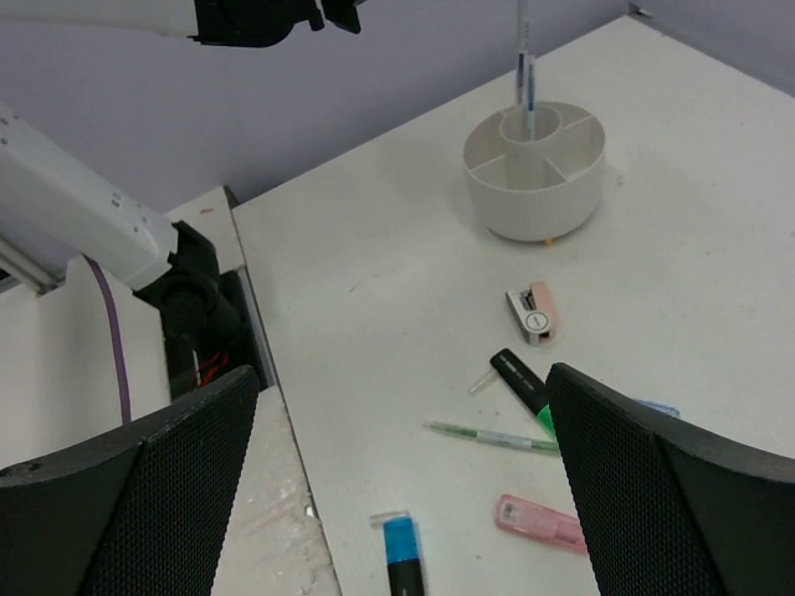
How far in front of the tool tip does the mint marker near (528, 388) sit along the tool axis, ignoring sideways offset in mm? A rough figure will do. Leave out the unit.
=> 144
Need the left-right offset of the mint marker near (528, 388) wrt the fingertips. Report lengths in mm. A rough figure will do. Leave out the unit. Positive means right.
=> 111
